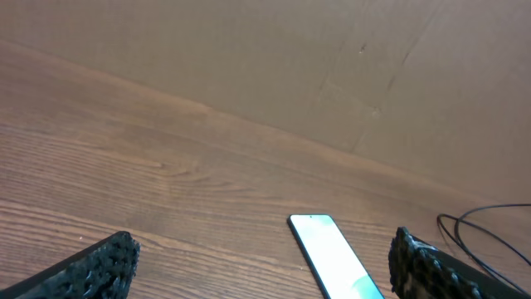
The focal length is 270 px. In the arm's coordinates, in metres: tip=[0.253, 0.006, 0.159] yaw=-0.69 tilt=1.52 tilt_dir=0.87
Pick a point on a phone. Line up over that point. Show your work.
Phone: pixel (342, 276)
Going straight down, the gripper lands: below the picture
Gap right in the picture ≈ 0.160 m
Gap up in the picture ≈ 0.139 m
Picture right, in the arm's axes = (cos(yaw), sin(yaw)) = (cos(-0.69), sin(-0.69)) = (0.771, -0.637)
Picture up, in the arm's axes = (-sin(yaw), cos(yaw)) = (0.637, 0.771)
Move = gap right * picture right + gap up * picture up = 0.160 * (0.771, -0.637) + 0.139 * (0.637, 0.771) = (0.212, 0.005) m
Goal = tip + move = (0.253, 0.006) + (0.212, 0.005) = (0.465, 0.011) m
Distance to move = sqrt(0.212^2 + 0.005^2) = 0.212 m
Already lined up (within 0.02 m)? 0.212 >= 0.02, so no
